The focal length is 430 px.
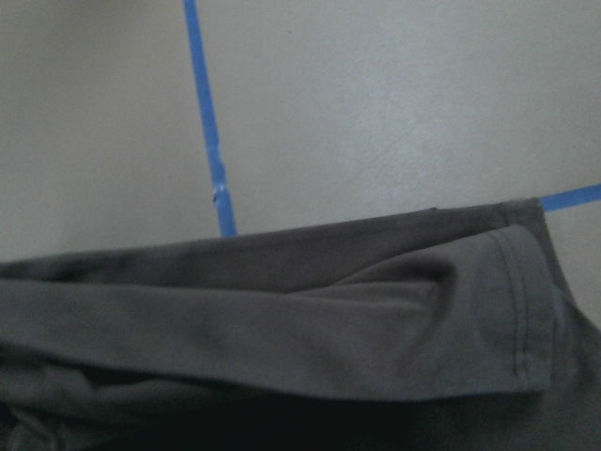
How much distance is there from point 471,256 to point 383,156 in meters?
0.087

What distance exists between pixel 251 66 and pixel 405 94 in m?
0.114

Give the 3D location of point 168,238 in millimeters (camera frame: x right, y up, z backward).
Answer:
(-79, -8, -257)

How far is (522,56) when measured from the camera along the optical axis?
318 millimetres

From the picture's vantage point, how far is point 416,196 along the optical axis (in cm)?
26.5

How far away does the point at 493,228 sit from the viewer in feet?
0.827

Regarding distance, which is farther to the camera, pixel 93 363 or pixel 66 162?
pixel 66 162

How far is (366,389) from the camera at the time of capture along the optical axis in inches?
8.24

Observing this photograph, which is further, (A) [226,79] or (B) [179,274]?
(A) [226,79]

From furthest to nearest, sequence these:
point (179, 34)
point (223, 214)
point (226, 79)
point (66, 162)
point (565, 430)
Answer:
point (179, 34) > point (226, 79) > point (66, 162) > point (223, 214) > point (565, 430)

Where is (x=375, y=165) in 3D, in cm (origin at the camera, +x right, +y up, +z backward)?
(4.7, 3.7, -27.7)

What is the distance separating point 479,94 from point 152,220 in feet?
0.770

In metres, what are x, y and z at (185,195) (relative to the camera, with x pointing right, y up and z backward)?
(-0.072, 0.018, -0.270)

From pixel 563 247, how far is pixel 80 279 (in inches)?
10.95

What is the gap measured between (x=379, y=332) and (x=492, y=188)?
0.119 m

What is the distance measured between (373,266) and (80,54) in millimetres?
273

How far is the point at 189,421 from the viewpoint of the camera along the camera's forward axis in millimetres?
226

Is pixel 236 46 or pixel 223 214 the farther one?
pixel 236 46

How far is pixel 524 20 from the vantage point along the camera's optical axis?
0.336m

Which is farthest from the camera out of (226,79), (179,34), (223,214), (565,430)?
(179,34)

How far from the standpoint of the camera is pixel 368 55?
1.056 feet

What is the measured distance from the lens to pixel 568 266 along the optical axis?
0.795ft

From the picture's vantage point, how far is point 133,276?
0.821ft
